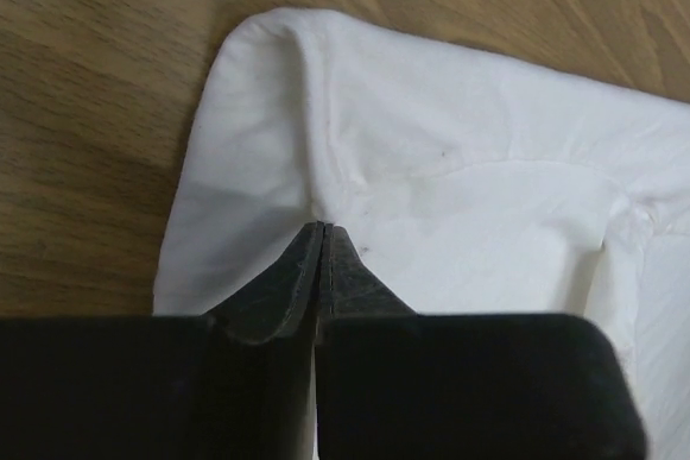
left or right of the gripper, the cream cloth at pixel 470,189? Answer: right
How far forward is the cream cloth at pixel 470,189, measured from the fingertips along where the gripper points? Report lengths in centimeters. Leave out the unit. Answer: 3
